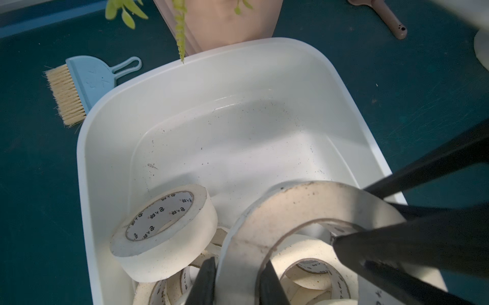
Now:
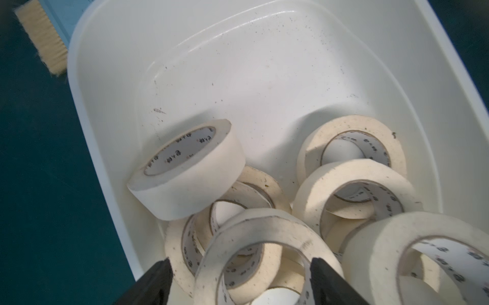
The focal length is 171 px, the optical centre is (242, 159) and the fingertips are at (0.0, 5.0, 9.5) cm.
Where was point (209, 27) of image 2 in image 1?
[204, 105]
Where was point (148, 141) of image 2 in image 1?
[138, 193]
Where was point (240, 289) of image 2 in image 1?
out of view
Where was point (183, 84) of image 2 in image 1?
[176, 146]
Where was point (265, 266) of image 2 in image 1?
out of view
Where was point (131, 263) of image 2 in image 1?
out of view
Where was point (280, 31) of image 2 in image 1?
[262, 111]
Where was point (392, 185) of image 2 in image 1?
[339, 266]
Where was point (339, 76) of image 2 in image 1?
[309, 154]
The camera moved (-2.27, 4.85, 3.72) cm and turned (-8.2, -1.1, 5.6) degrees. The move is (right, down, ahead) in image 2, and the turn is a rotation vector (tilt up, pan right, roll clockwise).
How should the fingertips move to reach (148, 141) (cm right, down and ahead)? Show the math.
Same point in image 1: (138, 193)
Lens distortion: small, but non-square pixels can throw off triangulation
Depth ≈ 22.7 cm
Right of the camera = (x - centre x) × depth / focal length = (148 - 242) × 22.7 / 171 = -12.5 cm
Down from the camera = (y - centre y) × depth / focal length = (141 - 159) × 22.7 / 171 = -2.4 cm
Offset = (right, down, depth) - fingertips = (-12.5, -2.4, 22.7) - (0.0, 5.0, 9.5) = (-12.5, -7.4, 13.2) cm
Would closing now pinch that exact spot? no
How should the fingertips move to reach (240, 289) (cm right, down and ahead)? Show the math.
Same point in image 1: out of view, so can't triangulate
Depth ≈ 16.0 cm
Right of the camera ≈ -0.2 cm
Down from the camera ≈ 11.4 cm
Offset = (right, down, depth) - fingertips = (-0.2, 11.4, 16.0) - (0.0, 5.0, 9.5) = (-0.2, 6.4, 6.5) cm
Would closing now pinch that exact spot? no
